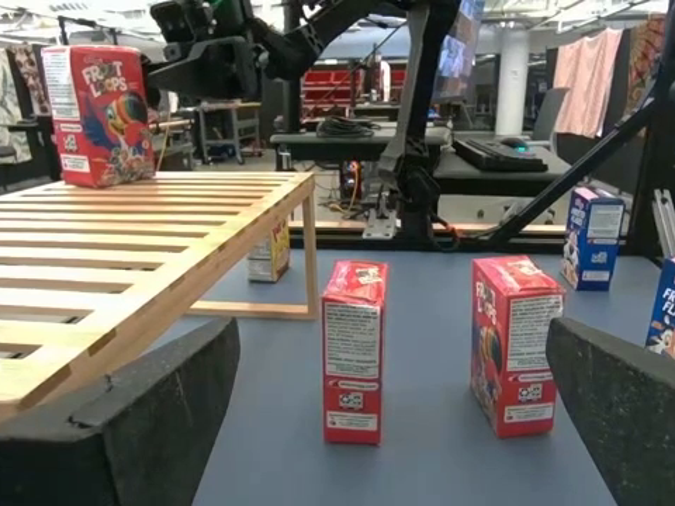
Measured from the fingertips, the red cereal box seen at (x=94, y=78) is 407 millimeters away.
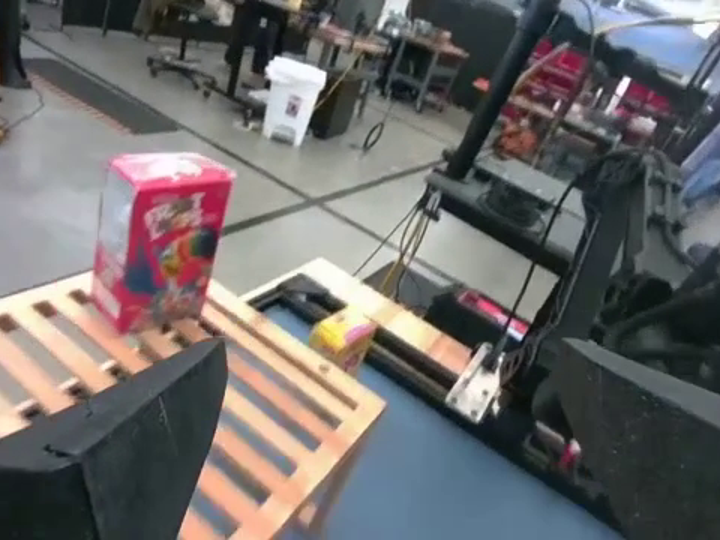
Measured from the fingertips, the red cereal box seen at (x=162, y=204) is 245 millimeters away.
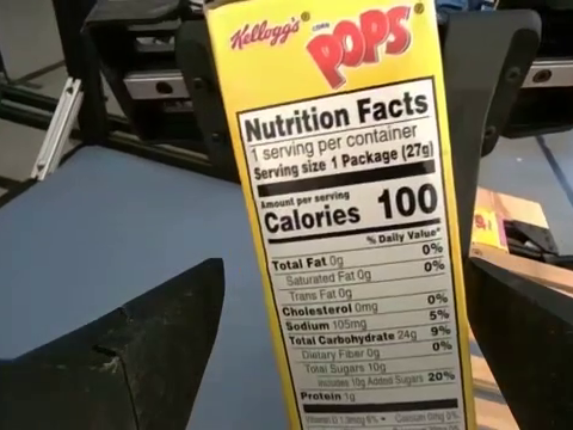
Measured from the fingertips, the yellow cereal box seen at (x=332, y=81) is 58 millimeters away.
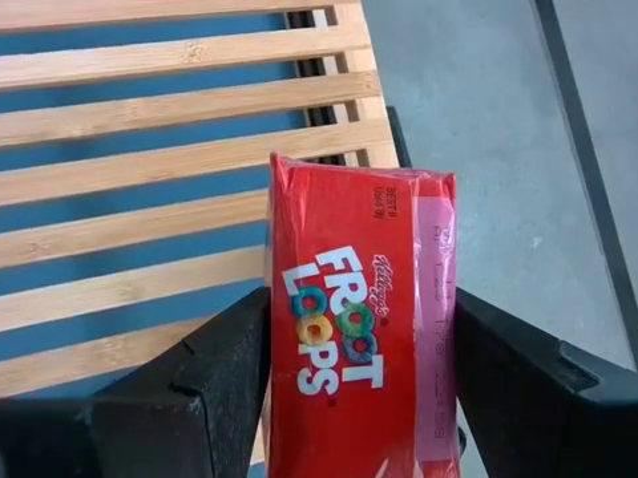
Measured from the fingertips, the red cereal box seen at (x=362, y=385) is 25 millimeters away.
